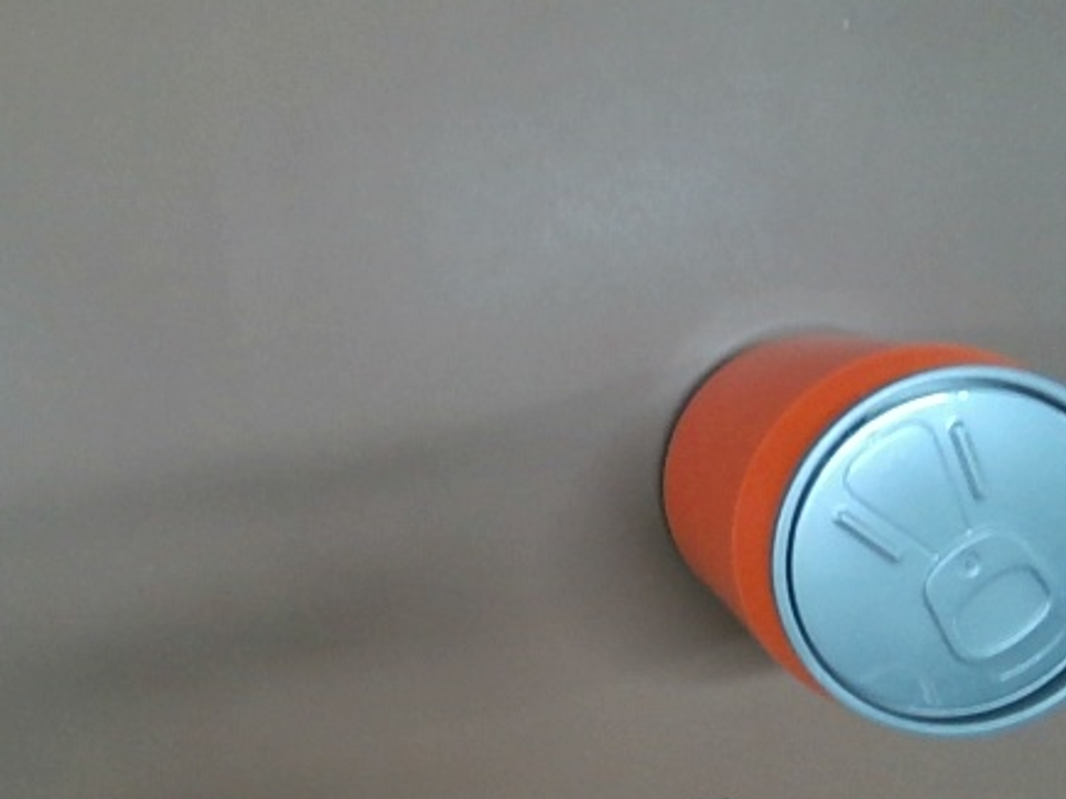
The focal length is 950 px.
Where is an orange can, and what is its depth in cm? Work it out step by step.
Location: (917, 517)
Edges: (821, 690), (990, 351)
Apparent size = √((990 - 821)² + (690 - 351)²) = 379 px
Real size ≈ 16.2 cm
Distance = focal length · real size / apparent size = 950 · 16.2 / 379 = 40.6 cm
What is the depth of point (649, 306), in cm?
59.5
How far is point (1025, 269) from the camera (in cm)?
58.8
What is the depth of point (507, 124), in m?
0.579
